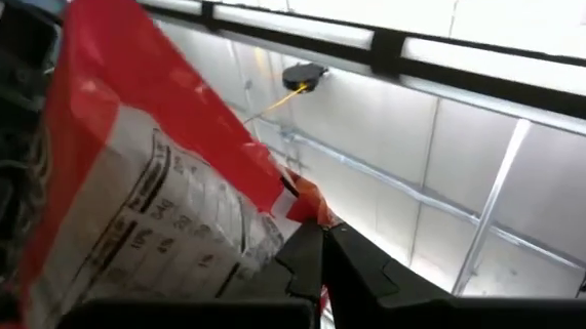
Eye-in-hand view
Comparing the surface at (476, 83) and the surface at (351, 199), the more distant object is the surface at (351, 199).
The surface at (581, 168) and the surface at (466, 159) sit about 0.60 m from each other.
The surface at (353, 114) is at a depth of 2.70 m.
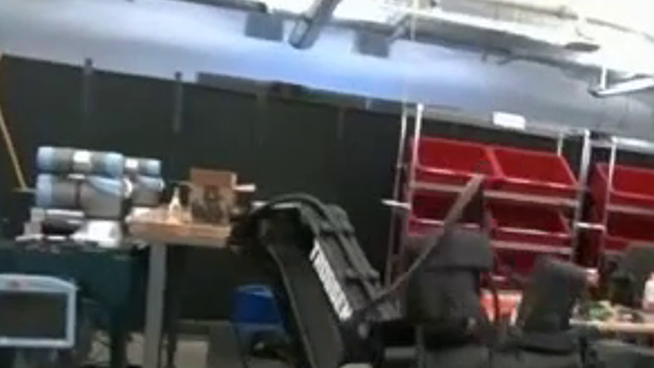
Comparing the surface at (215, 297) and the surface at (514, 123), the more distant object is the surface at (514, 123).
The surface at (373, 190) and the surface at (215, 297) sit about 1.31 m from each other.
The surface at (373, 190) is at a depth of 4.50 m.
